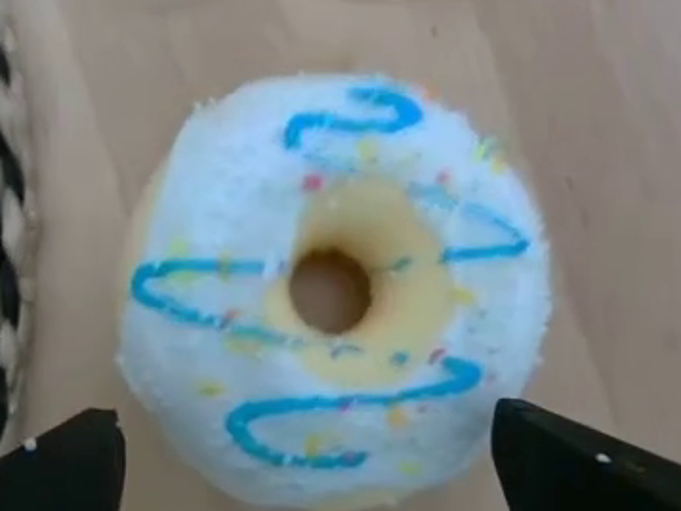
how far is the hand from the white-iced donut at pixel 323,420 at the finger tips 1.0 cm
